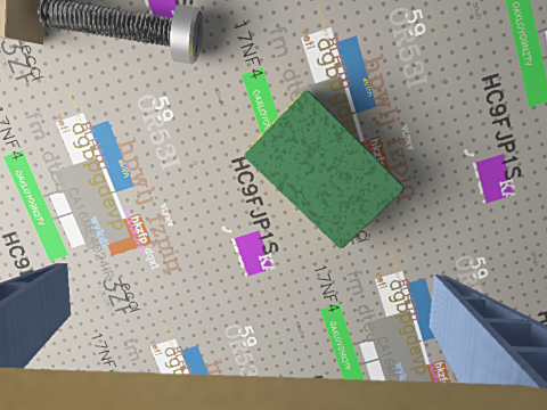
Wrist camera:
Which is the more faraway one, the point at x=255, y=372 or the point at x=34, y=39?
The point at x=255, y=372

Compute the depth of the sponge at x=324, y=170 in camera coordinates. Report lengths in millimetres.
344 millimetres

What is the true 3D distance from the sponge at x=324, y=170 to the point at x=500, y=185? Report lengths in millimetres.
144 millimetres

Are the camera and the bolt at x=130, y=25 separated by more than 600 millimetres? Yes or no?
No

So how far away from us is the point at x=506, y=9 in this picture? Report lengths in millimetres.
351 millimetres

Distance, the point at x=528, y=124 to the bolt at x=130, y=25? Report lengths in millimetres.
294 millimetres

